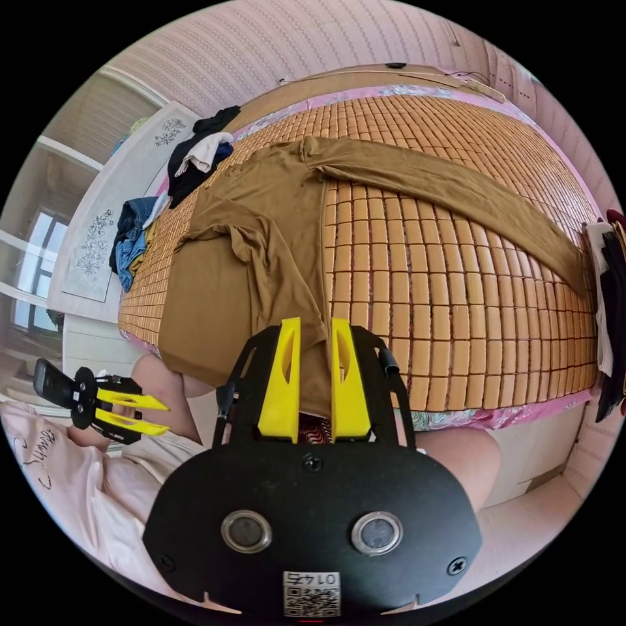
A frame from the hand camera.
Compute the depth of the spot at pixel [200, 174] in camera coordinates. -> 18.2 in.
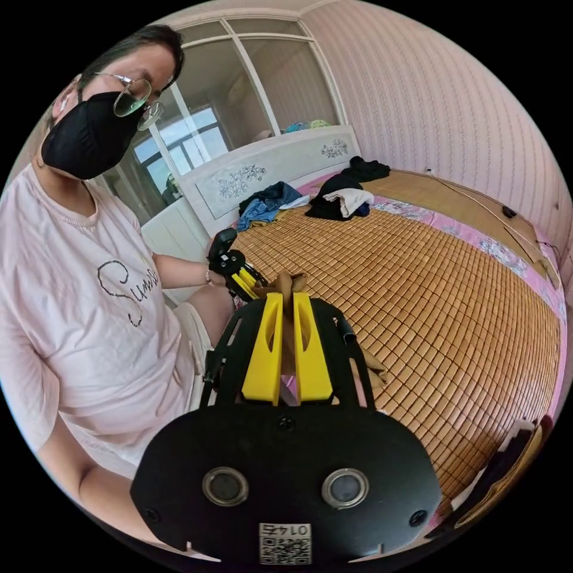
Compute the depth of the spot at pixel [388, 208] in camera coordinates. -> 29.8 in.
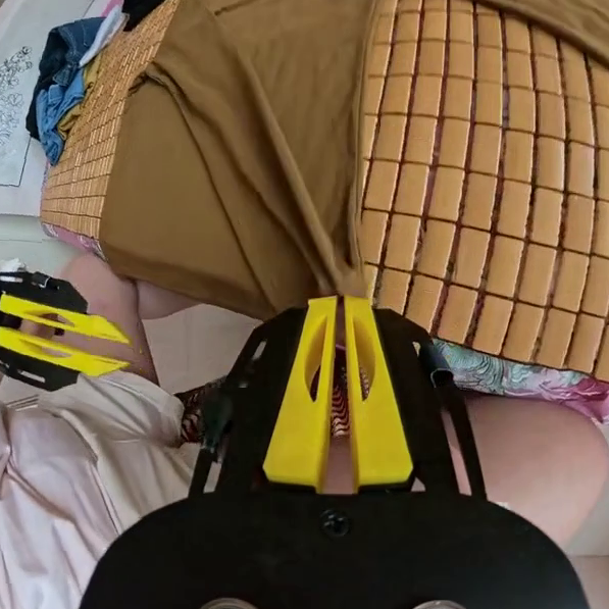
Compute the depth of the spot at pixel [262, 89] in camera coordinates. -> 9.2 in.
